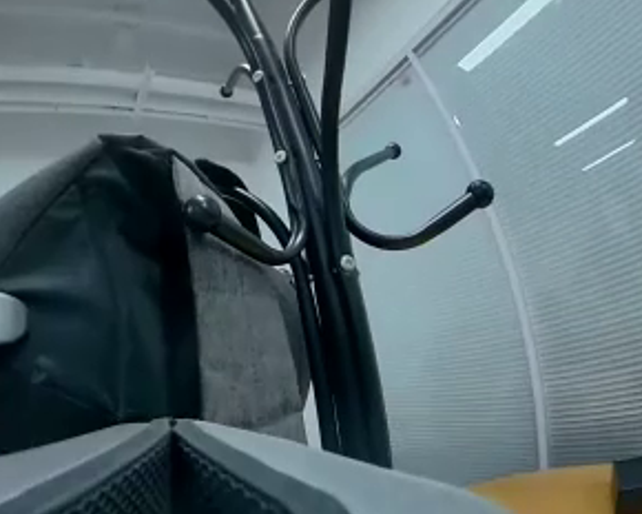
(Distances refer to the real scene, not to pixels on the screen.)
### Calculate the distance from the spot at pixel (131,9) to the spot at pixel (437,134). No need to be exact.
1.8 m.

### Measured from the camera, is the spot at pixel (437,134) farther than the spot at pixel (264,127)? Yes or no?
No.

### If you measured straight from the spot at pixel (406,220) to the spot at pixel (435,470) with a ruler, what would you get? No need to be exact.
1.1 m.

